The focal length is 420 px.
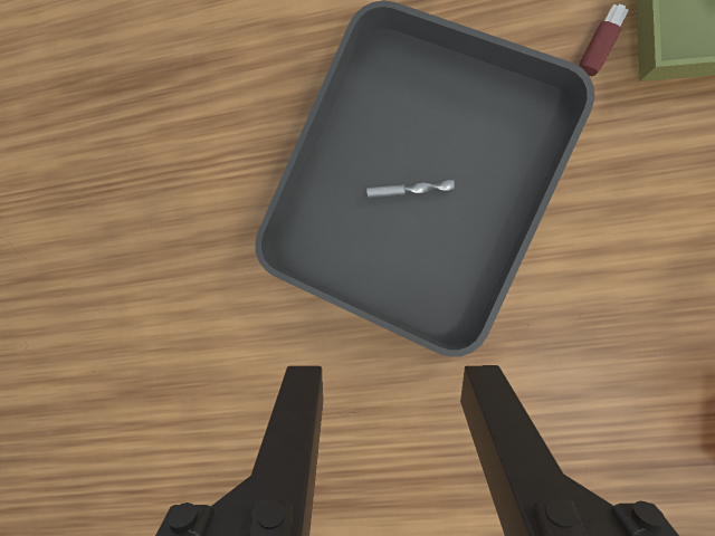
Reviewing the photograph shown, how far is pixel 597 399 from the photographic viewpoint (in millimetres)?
315

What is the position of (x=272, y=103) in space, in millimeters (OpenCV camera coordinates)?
(-74, -142, 362)

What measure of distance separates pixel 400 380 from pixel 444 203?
5.73 inches

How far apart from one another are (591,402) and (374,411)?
0.16 meters

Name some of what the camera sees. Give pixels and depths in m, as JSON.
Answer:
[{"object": "plug", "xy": [603, 40], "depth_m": 0.311}, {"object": "tray", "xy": [411, 132], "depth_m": 0.340}]

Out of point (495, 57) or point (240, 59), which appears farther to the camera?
point (240, 59)

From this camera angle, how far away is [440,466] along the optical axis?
1.084ft

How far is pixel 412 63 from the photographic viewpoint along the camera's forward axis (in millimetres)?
341

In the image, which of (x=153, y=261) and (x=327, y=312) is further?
(x=153, y=261)

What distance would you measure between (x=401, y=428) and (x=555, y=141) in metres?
0.26

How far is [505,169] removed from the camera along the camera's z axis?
328 mm

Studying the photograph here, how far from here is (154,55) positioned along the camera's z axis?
38.0cm

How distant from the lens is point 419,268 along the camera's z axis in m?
0.34

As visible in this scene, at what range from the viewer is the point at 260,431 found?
353 mm

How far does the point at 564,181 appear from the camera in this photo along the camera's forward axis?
0.32 m

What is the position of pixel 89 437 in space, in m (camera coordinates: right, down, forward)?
(-0.240, 0.152, 0.377)

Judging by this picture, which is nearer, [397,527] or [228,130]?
[397,527]

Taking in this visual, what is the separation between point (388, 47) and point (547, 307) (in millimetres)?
245
